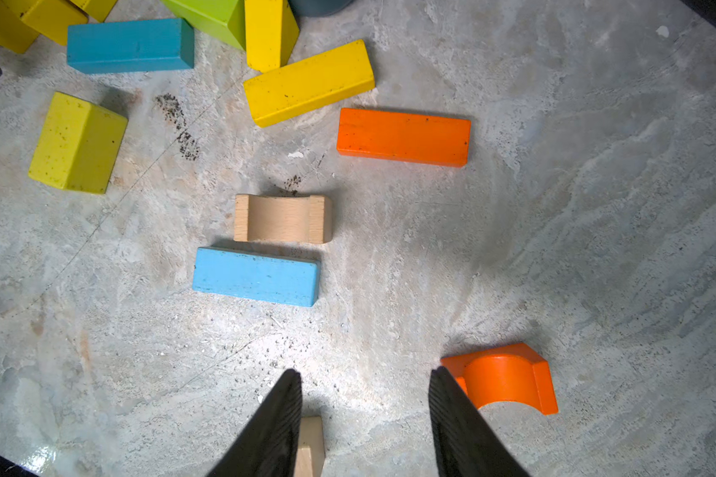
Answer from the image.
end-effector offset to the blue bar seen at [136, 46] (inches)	6.4 left, 4.0 up and 6.9 forward
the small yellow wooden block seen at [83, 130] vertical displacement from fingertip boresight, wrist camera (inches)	2.1 up
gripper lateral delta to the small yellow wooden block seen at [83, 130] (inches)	7.3 left
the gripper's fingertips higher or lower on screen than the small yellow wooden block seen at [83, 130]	lower
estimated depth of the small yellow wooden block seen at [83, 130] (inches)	7.6
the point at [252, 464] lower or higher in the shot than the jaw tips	lower
